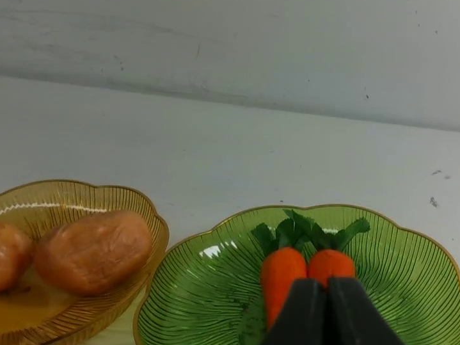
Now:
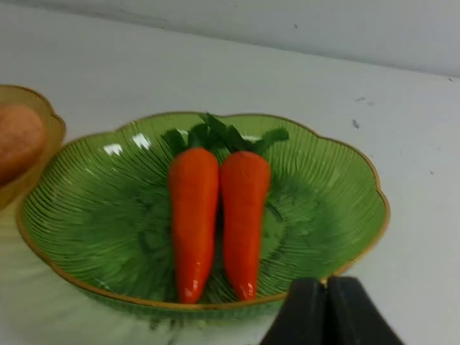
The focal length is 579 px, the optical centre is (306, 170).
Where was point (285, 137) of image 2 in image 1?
[366, 228]
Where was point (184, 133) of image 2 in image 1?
[272, 229]
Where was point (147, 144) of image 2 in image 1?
[240, 243]
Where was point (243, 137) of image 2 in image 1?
[325, 230]
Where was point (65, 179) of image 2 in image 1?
[171, 283]
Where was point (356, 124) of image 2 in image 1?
[434, 202]
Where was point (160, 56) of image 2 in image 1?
[243, 134]
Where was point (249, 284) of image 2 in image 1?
out of view
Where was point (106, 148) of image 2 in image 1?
[206, 251]
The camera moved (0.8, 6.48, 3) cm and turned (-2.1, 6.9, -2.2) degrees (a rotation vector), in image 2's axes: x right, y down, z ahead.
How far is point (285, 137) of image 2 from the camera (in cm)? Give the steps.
Same point in image 1: (366, 228)
Lens distortion: small
With the camera's turn undone = (366, 228) rotated by (2.1, -6.9, 2.2) degrees = (294, 207)
Parallax in y = 207 − 137 = 70 px
Pixels from centre = 207 − 170 = 37 px
Depth = (focal length × move down − pixels from centre × move ahead) / parallax = (579 × 6.48 − 37 × 3) / 70 = (3751.92 − 111) / 70 = 3640.92 / 70 = 52.0 cm
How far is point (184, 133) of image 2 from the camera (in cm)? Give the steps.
Same point in image 1: (272, 229)
Lens distortion: small
With the camera's turn undone = (272, 229) rotated by (2.1, -6.9, 2.2) degrees = (200, 206)
Parallax in y = 206 − 133 = 73 px
Pixels from centre = 206 − 170 = 36 px
Depth = (focal length × move down − pixels from centre × move ahead) / parallax = (579 × 6.48 − 36 × 3) / 73 = (3751.92 − 108) / 73 = 3643.92 / 73 = 49.9 cm
